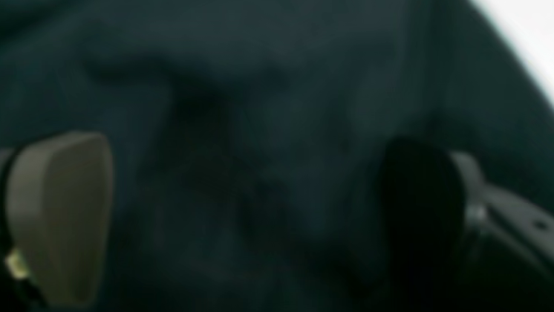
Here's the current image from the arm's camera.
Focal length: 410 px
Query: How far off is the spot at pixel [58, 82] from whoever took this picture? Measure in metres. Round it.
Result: 0.13 metres
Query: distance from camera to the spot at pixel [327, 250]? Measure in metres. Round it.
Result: 0.10 metres
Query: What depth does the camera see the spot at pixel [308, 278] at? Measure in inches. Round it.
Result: 4 inches
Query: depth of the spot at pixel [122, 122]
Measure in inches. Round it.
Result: 5 inches
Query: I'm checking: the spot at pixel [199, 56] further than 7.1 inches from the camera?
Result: nope
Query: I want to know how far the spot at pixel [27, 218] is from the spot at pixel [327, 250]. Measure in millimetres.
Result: 63 millimetres
